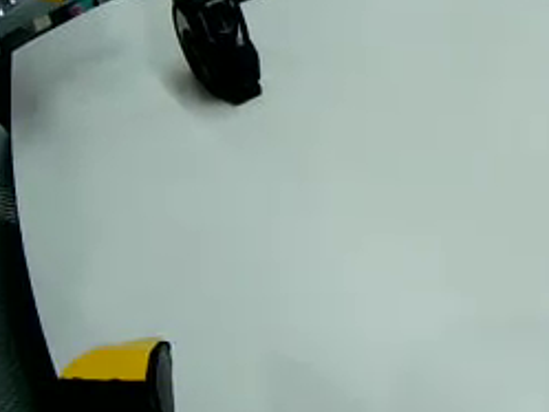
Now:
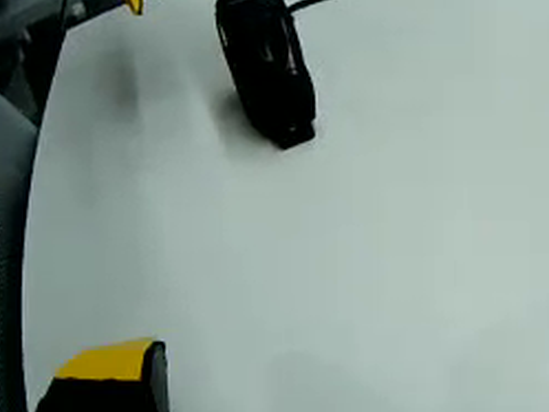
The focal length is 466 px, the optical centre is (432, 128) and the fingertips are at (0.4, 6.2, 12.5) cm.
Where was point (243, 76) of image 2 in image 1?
[197, 58]
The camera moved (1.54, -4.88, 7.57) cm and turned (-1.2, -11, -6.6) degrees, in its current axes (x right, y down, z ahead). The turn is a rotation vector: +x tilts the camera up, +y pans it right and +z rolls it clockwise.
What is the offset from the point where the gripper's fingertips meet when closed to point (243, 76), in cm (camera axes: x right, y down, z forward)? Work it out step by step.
Match in image 1: (197, 58)
Lens distortion: too large to triangulate
Depth by eye ~ 27.9 cm
Right of the camera ~ -12.0 cm
Down from the camera ~ -3.4 cm
Offset = (right, down, depth) - fingertips = (-12.0, -3.4, 27.9) - (0.4, 6.2, 12.5) = (-12.4, -9.6, 15.4) cm
Is that point where the fingertips would close? no
